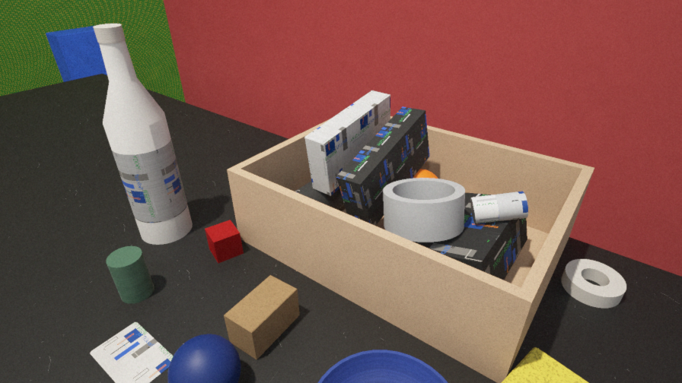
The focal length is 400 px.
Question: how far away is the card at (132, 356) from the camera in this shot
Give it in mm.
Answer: The camera is 441 millimeters from the card at (132, 356).

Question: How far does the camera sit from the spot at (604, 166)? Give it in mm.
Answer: 809 millimeters.

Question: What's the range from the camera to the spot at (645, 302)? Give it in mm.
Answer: 502 millimeters or so.

